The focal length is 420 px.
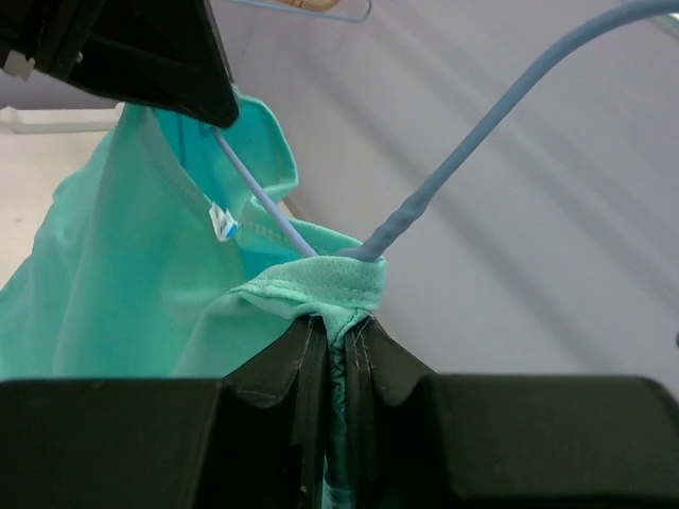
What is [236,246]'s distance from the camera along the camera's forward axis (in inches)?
7.52

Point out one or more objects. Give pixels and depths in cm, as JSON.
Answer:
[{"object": "bunched collar", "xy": [340, 308], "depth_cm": 11.4}]

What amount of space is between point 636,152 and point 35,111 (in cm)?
82.1

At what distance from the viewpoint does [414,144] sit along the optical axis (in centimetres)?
62.9

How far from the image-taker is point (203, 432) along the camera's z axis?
0.107 ft

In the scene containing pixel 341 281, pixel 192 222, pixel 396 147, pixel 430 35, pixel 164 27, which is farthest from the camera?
pixel 396 147

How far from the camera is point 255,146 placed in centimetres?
21.9

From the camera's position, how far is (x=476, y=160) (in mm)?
565

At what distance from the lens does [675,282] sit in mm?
438

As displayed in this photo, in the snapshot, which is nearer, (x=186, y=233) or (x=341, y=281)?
(x=341, y=281)

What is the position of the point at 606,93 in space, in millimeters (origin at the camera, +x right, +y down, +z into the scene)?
(293, -172, 447)

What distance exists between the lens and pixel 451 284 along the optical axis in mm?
627

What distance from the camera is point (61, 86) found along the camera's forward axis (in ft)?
2.246

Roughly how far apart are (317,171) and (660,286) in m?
0.544

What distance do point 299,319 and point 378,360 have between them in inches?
1.39

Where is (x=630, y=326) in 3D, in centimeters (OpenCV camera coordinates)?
(33.8, 8.4, 47.4)

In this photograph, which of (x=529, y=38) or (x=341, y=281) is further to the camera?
(x=529, y=38)

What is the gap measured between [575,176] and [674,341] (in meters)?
0.208
